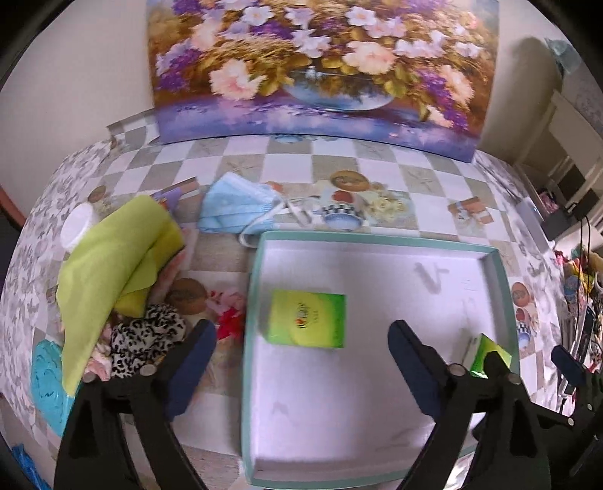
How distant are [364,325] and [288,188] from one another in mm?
181

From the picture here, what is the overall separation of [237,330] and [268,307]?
0.038 m

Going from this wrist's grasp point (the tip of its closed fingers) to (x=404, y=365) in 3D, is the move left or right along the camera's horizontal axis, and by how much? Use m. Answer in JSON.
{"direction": "right", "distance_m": 0.048}

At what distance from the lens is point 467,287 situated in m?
0.222

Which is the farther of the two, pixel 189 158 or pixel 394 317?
pixel 189 158

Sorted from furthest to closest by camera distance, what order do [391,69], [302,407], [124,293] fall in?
[391,69] > [302,407] > [124,293]

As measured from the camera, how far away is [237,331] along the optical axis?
0.184 m

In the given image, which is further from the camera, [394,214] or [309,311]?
[394,214]

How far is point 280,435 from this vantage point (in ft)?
0.515

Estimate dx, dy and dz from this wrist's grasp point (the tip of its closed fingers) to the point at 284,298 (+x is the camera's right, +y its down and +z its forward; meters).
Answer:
(-0.013, -0.002, 0.058)

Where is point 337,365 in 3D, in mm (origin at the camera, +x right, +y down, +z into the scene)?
(32, 94, 187)

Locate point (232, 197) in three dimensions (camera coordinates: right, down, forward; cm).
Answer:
(-7.5, -6.8, 24.2)

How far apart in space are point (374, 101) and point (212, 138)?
26.7cm

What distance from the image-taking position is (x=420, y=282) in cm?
22.4

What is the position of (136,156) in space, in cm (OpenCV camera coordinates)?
(-30.6, -19.2, 32.1)

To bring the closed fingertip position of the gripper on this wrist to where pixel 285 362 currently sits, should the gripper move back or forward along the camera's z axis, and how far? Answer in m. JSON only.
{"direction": "forward", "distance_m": 0.056}

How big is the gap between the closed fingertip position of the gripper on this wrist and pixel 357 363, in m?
0.097

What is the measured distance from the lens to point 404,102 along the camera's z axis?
0.904 feet

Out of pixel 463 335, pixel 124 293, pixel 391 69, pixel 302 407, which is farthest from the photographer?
pixel 391 69

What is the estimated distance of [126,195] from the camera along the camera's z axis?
0.276 m

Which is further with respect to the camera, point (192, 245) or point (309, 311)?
point (192, 245)

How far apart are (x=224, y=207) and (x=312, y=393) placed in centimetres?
20.2

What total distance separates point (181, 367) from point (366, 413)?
0.170 m

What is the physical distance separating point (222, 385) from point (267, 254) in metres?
0.133

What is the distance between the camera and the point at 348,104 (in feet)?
0.951

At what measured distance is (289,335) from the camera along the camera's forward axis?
176 mm

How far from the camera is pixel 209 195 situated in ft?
0.798
